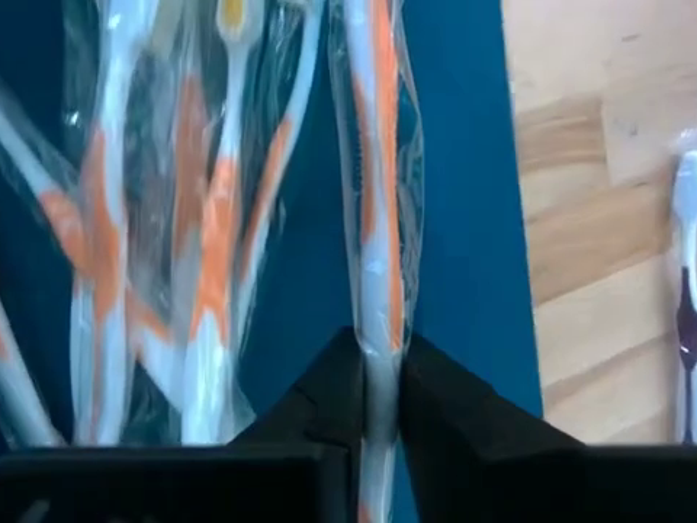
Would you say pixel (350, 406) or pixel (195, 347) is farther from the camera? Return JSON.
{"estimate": "pixel (195, 347)"}
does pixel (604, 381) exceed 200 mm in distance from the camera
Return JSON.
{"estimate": true}
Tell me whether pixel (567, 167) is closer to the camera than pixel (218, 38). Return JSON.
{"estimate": false}
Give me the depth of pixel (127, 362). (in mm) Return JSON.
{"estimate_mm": 153}
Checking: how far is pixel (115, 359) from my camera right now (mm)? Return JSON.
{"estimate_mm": 152}
